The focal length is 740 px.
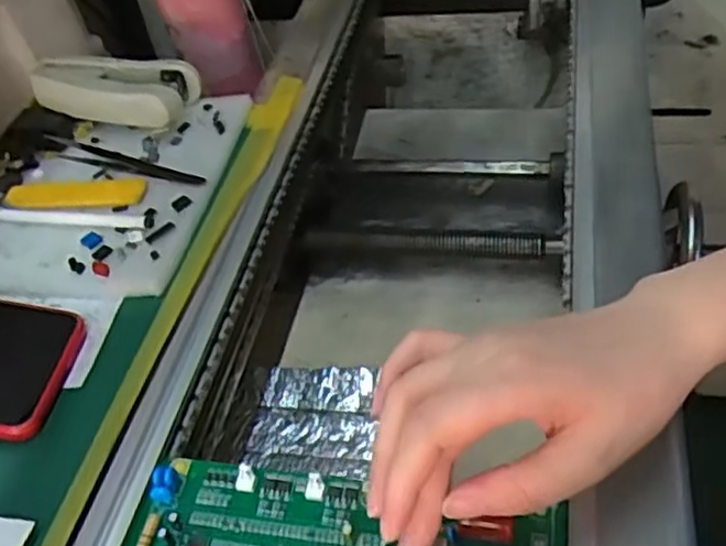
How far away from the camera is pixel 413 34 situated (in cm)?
75.4

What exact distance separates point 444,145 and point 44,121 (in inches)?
12.85

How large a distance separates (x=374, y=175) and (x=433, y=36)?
0.222 meters

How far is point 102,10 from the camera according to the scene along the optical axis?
0.749m

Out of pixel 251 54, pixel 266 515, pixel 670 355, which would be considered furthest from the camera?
pixel 251 54

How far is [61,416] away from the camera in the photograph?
1.230 feet

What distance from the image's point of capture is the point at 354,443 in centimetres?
46.1

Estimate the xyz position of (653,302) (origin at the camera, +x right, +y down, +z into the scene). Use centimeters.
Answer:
(11.3, 1.1, 29.0)

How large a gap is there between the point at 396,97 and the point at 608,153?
0.360 meters

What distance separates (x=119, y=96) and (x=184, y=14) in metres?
0.131

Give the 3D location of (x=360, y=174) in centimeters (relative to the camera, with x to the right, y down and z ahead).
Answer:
(-0.2, -8.0, 60.6)

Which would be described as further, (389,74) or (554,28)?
(389,74)

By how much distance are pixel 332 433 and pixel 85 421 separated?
15.6cm

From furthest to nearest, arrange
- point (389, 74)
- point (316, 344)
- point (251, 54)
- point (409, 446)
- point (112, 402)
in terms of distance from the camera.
1. point (389, 74)
2. point (251, 54)
3. point (316, 344)
4. point (112, 402)
5. point (409, 446)

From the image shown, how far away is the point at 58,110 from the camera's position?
1.725 feet

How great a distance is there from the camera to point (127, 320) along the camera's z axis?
41.3cm

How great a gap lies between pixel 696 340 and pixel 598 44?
0.491 m

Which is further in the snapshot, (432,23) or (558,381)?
(432,23)

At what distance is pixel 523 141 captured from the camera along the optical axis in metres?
0.651

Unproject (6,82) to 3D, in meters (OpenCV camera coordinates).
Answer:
(-0.268, -0.143, 0.560)

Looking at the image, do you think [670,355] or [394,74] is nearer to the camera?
[670,355]

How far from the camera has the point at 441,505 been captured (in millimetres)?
265

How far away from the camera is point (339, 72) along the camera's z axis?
2.041ft
